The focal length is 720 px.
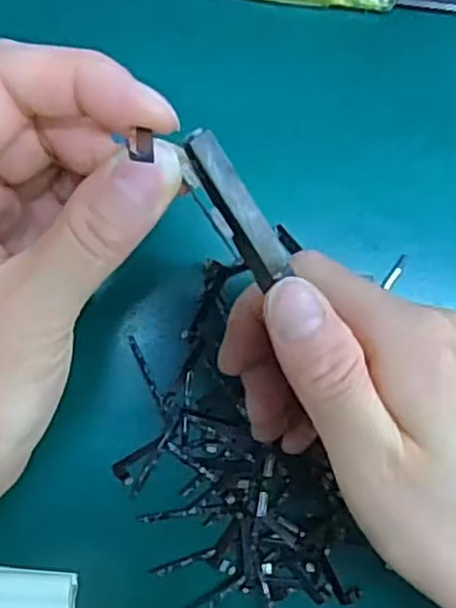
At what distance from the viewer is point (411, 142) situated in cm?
29.7

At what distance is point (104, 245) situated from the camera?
18.1 cm

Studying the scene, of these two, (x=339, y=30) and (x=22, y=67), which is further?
(x=339, y=30)

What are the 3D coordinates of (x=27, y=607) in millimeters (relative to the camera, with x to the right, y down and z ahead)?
(-76, 114, 261)

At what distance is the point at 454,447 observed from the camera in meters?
0.184

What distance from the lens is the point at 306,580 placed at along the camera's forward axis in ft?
0.923

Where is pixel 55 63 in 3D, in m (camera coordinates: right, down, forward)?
(-0.039, -0.054, 0.171)

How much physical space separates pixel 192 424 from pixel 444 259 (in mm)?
122

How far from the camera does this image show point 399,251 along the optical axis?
0.961 feet

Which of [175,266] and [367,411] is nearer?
[367,411]

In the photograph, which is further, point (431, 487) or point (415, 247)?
point (415, 247)

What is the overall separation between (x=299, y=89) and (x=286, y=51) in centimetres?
1.5

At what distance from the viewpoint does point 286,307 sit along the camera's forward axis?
19.1 cm

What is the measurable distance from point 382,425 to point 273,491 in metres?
0.103

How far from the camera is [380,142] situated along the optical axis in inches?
11.70

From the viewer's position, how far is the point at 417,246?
11.62 inches

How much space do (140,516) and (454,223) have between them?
0.173 meters

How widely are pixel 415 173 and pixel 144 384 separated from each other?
138mm

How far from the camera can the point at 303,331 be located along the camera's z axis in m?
0.192

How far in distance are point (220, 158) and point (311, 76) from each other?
0.129 metres

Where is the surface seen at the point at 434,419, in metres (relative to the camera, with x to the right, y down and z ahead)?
(0.054, 0.031, 0.187)

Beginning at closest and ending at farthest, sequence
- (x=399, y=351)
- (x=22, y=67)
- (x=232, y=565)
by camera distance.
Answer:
1. (x=22, y=67)
2. (x=399, y=351)
3. (x=232, y=565)

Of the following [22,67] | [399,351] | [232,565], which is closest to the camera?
[22,67]
